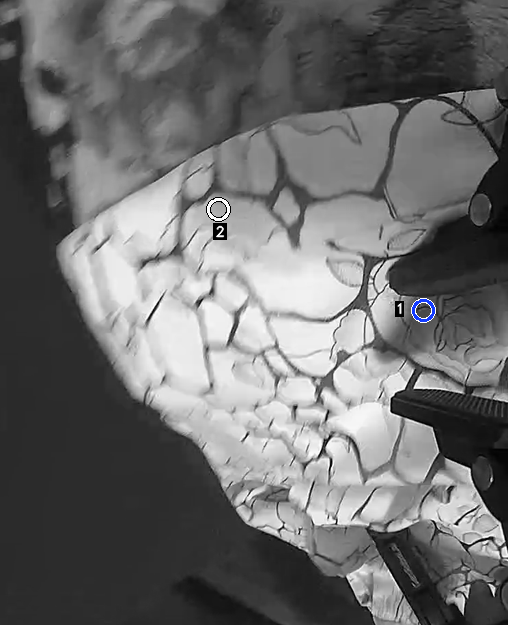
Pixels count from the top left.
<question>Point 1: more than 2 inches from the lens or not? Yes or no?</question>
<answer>Yes</answer>
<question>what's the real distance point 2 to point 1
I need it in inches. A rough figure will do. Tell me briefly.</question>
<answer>Somewhere around 3 inches.</answer>
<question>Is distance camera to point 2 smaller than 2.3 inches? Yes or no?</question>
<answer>No</answer>
